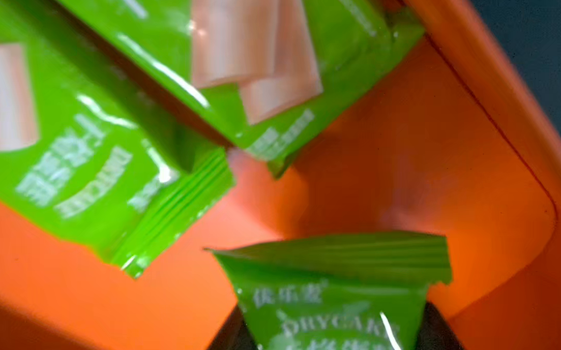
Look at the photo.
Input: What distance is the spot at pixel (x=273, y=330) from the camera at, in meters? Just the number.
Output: 0.078
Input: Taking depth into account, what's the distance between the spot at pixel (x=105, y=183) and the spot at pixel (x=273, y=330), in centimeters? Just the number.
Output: 5.0
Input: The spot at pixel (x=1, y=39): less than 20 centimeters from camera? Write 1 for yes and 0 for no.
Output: 1
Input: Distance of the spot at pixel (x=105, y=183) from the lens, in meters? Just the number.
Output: 0.091
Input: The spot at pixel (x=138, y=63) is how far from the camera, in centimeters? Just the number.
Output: 7.5
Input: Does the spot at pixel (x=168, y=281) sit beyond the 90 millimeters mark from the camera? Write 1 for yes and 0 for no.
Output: 1
